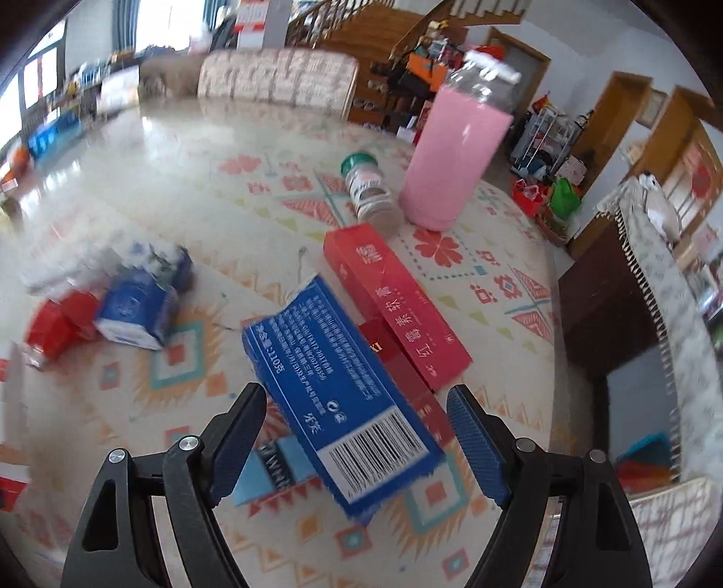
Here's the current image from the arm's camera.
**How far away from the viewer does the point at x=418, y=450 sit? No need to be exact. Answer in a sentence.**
It's 8 centimeters away.

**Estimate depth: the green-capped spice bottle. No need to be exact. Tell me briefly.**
Depth: 22 centimeters.

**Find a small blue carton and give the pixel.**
x=140, y=308

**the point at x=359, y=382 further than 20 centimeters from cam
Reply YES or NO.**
NO

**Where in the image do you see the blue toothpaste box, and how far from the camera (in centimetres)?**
x=335, y=394, 10 centimeters

